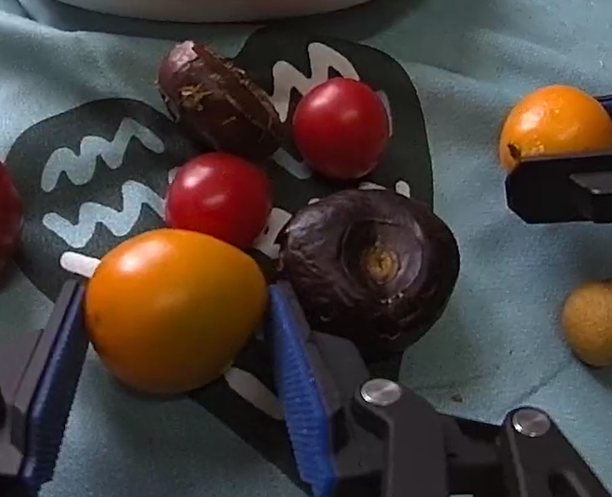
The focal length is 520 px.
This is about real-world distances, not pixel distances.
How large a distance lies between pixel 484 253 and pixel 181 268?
0.325ft

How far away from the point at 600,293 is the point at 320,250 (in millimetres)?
85

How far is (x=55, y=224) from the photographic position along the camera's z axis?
0.143 meters

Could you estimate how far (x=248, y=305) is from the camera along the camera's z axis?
115mm

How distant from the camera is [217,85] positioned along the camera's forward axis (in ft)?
0.434

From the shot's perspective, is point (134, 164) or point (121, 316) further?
point (134, 164)

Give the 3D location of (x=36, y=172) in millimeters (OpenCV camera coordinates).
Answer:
(-84, -23, 146)

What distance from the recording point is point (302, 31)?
0.182 meters

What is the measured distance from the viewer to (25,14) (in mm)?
185

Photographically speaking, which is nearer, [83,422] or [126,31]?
[83,422]

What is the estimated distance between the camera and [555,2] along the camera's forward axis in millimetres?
245

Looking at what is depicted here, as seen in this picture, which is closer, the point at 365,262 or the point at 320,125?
the point at 365,262

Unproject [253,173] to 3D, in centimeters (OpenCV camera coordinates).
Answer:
(-1.4, -2.0, 13.9)

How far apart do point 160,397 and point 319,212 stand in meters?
0.061

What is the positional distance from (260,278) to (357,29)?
12.9cm

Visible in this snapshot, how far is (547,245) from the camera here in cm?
16.4

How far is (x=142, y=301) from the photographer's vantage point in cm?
10.1

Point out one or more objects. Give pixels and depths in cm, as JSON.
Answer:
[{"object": "small yellow-brown fruit", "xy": [603, 322], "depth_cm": 13.0}, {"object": "orange tomato", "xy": [171, 322], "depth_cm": 10.2}]
